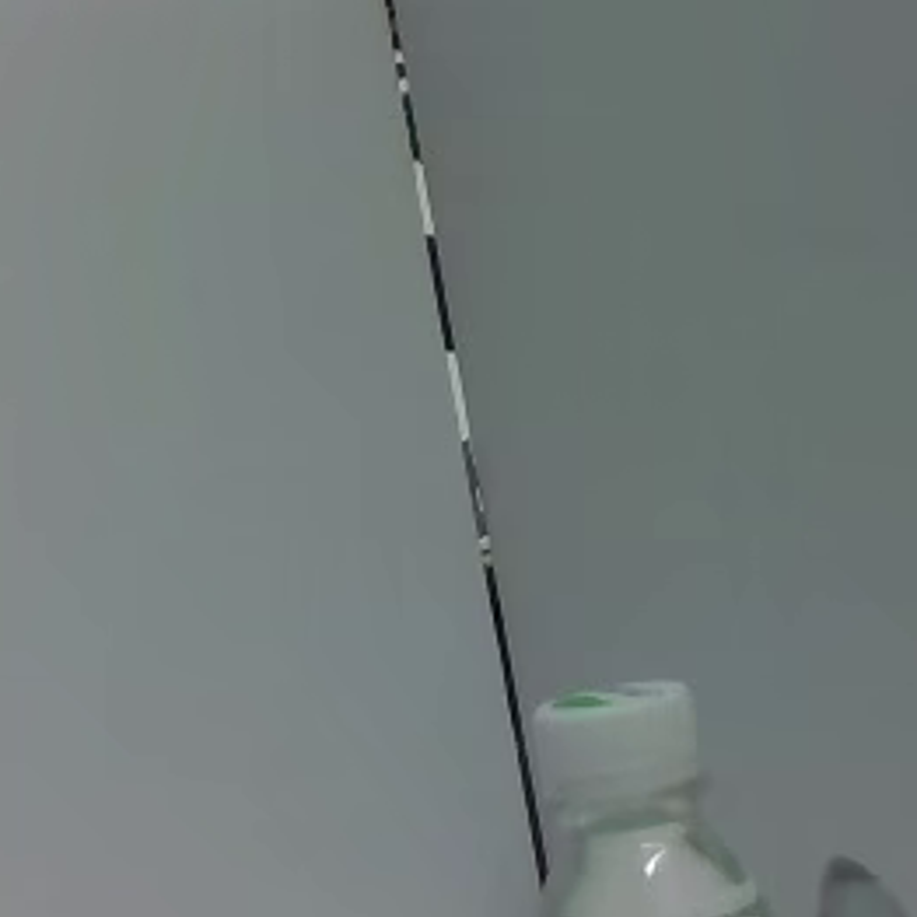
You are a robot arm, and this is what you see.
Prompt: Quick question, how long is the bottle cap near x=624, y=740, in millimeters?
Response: About 30 millimeters.

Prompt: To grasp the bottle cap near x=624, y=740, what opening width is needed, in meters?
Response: Something like 0.020 meters.

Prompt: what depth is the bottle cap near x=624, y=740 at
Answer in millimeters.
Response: It's 394 millimeters away.

